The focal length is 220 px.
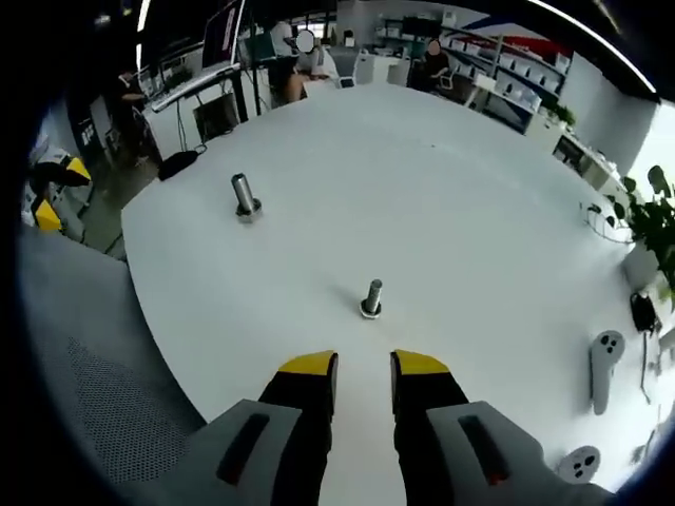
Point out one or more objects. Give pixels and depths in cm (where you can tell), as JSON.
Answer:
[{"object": "white controller", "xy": [602, 358]}, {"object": "slim threaded stud", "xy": [371, 299], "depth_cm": 17.5}, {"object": "white round table", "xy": [475, 231], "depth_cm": 27.8}, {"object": "grey mesh chair", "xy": [83, 369]}, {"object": "potted plant", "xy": [644, 227]}, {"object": "thicker bolt", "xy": [245, 196], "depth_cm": 24.0}]

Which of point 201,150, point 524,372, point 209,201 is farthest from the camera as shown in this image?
point 201,150

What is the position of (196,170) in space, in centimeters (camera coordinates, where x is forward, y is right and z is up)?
(35.5, -32.5, 17.4)

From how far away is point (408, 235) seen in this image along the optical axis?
0.27m

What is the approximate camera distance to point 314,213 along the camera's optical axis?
281mm

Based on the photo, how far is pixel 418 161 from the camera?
373mm

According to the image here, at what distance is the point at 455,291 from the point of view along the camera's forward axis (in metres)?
0.22

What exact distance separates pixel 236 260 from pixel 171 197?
246mm

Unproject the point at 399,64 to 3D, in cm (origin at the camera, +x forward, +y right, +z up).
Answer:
(269.2, 76.2, 318.4)

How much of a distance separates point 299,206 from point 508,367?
32.2cm

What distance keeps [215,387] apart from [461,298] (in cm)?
26.6

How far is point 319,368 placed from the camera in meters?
0.09

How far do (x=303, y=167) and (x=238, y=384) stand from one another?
1.061 ft

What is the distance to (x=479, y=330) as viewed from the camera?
0.20 meters

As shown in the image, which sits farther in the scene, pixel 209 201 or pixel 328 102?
pixel 328 102

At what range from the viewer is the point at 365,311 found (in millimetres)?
194

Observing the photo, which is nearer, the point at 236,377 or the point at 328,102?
the point at 236,377

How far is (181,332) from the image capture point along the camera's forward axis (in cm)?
17.8
